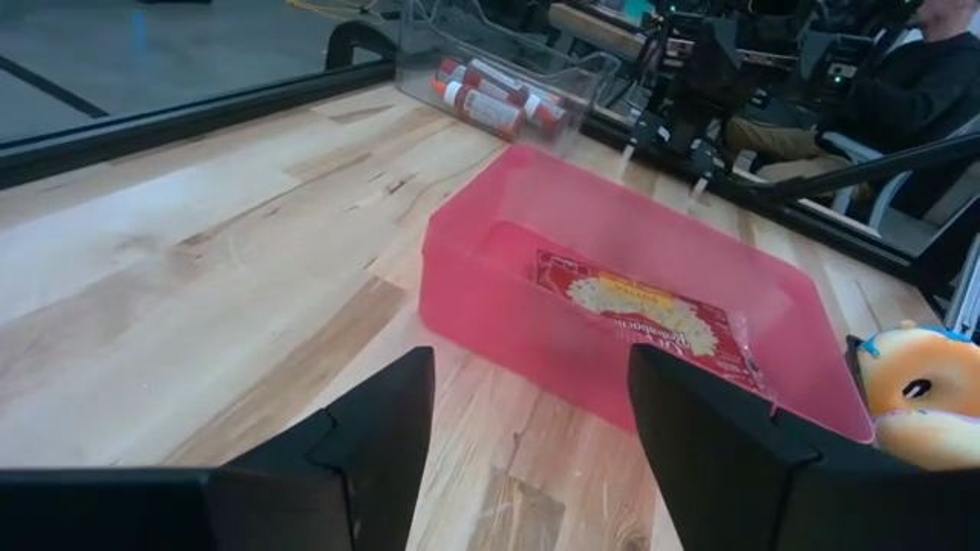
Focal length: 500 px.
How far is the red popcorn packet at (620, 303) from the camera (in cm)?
37.4
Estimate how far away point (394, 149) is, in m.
0.480
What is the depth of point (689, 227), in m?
0.395
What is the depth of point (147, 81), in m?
2.214
